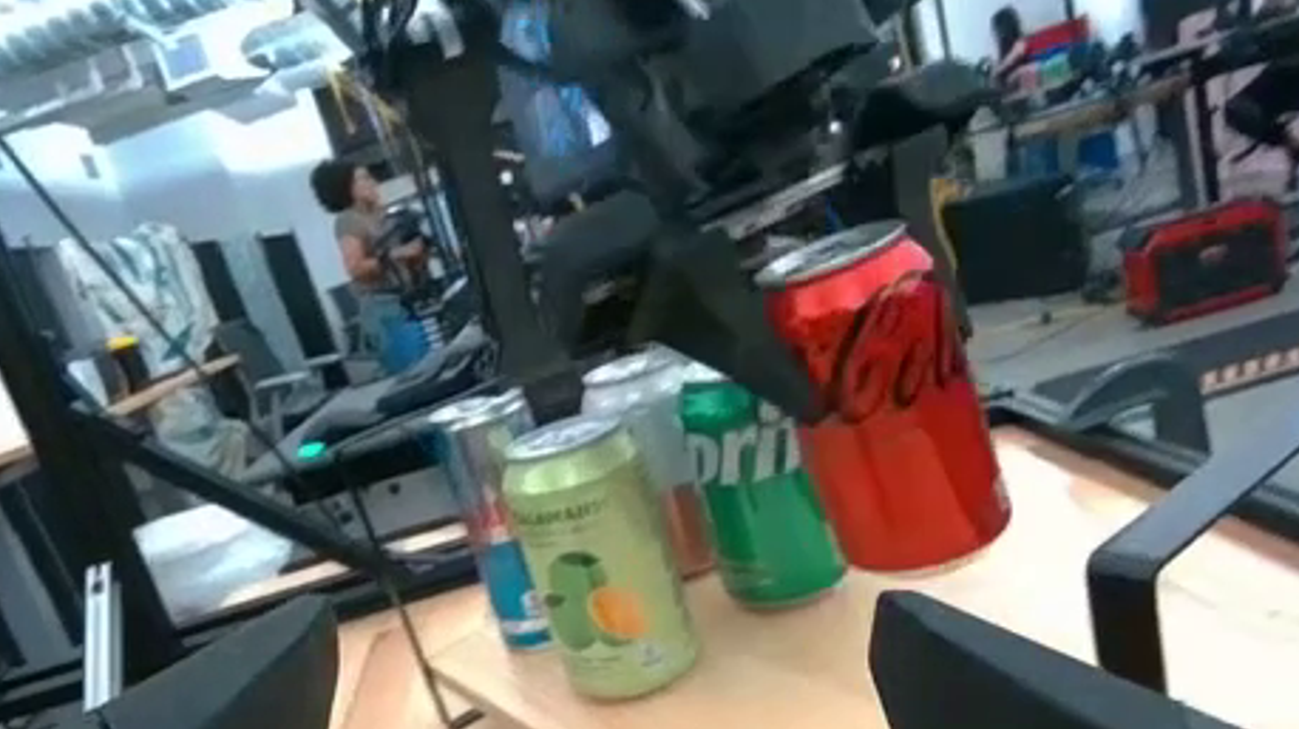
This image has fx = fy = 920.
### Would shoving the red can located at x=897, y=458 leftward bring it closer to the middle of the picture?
yes

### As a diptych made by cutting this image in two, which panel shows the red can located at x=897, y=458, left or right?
right

